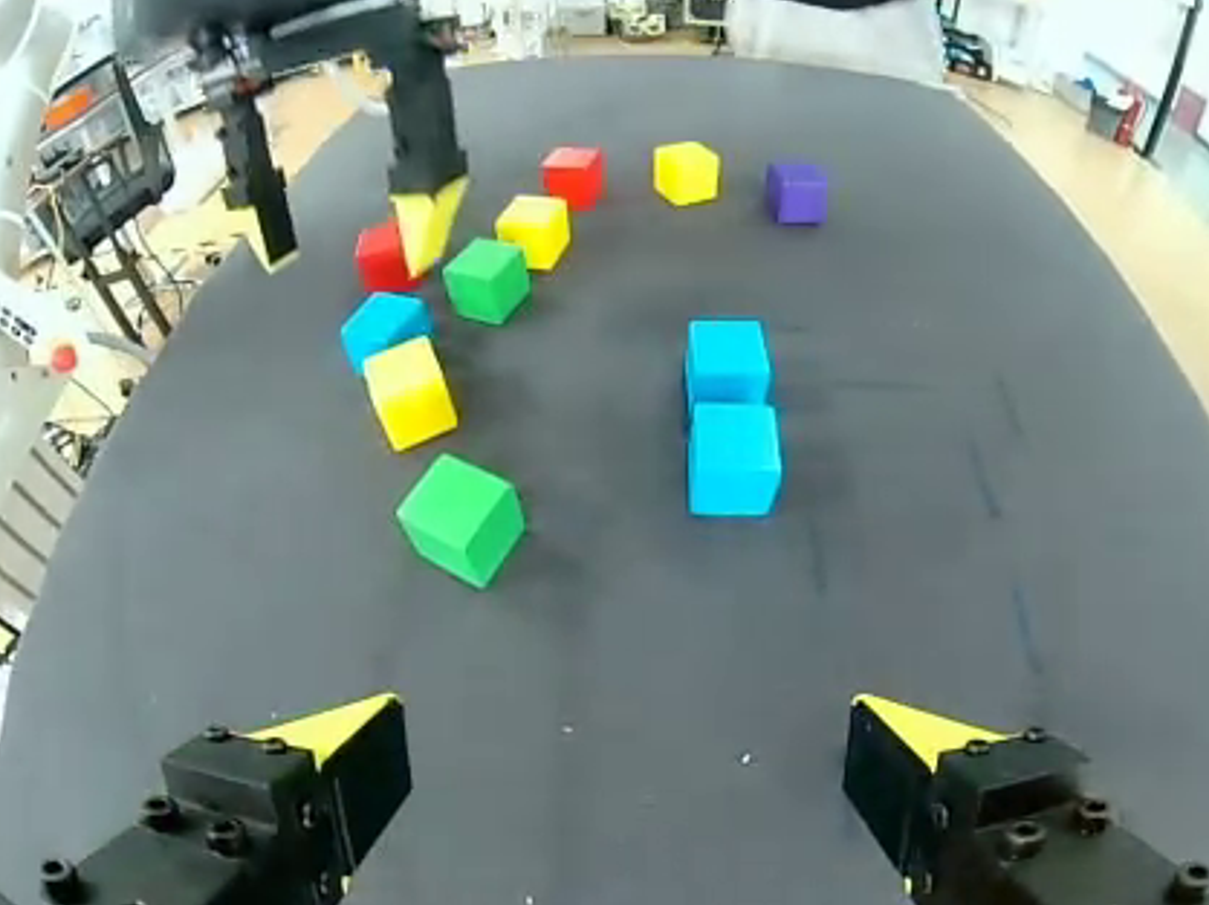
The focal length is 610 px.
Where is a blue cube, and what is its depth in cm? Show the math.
Location: (736, 466)
Opposite edges: (736, 406), (736, 516)
Span in pixels = 516 − 406 = 110 px
True span ≈ 4.0 cm
Distance = focal length × true span ÷ span in pixels = 610 × 4.0 ÷ 110 = 22.2 cm
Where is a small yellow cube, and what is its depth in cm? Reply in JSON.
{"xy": [409, 388], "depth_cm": 22.5}
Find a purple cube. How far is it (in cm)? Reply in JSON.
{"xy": [793, 186], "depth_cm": 32.4}
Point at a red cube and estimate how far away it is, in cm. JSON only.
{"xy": [568, 172], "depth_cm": 33.3}
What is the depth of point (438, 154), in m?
0.190
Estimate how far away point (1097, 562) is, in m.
0.214
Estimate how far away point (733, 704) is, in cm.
18.8
